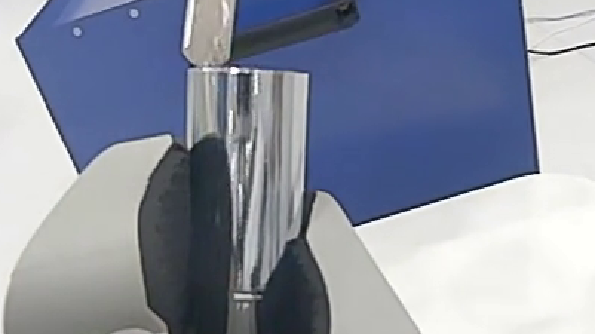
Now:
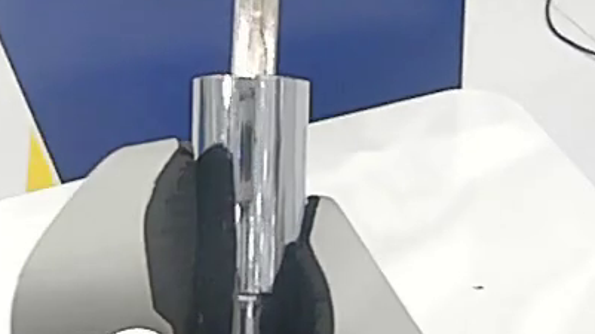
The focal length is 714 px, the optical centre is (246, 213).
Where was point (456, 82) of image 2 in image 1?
[532, 168]
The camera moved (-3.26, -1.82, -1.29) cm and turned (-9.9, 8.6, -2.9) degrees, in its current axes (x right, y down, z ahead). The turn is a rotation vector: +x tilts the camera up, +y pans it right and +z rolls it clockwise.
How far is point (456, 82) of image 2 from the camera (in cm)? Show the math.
In image 1: (532, 168)
Lens distortion: small
Corrected for the turn = (532, 168) rotated by (9.9, -8.6, 2.9) degrees = (424, 58)
Disparity in x = 424 − 456 = -32 px
Pixels from centre = 424 − 246 = 178 px
Depth = (focal length × move right − pixels from centre × move ahead) ÷ disparity = (714 × (-3.26) − 178 × (-1.29)) ÷ (-32) = (-2327.64 − (-229.62)) ÷ (-32) = -2098.02 ÷ (-32) = 65.6 cm
